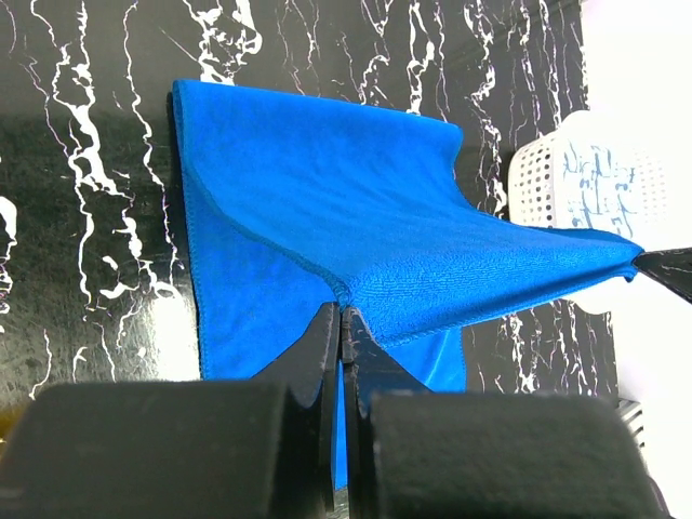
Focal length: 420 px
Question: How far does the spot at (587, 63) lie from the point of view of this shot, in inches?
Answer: It's about 26.4 inches away.

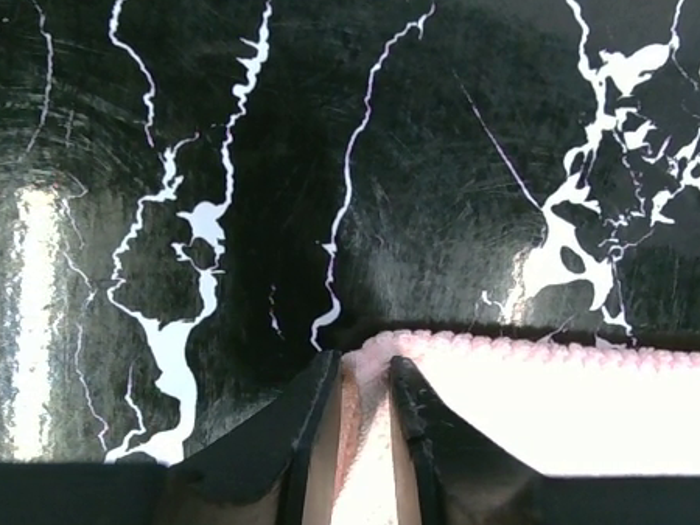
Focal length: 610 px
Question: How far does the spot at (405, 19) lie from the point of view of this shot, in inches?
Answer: It's about 5.3 inches away.

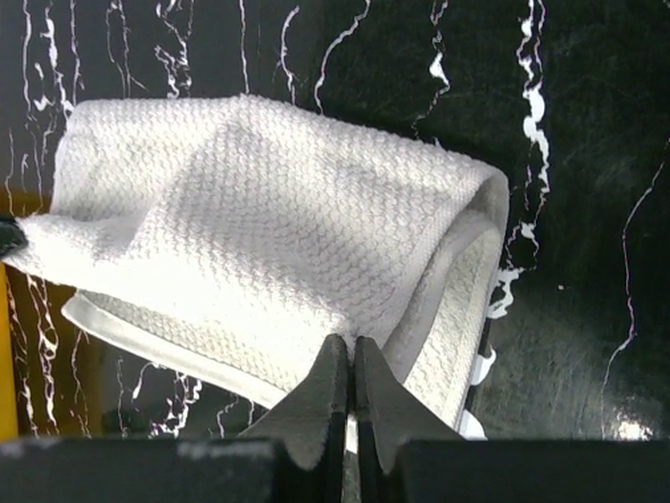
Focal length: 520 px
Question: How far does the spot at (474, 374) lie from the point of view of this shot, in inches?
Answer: It's about 8.2 inches away.

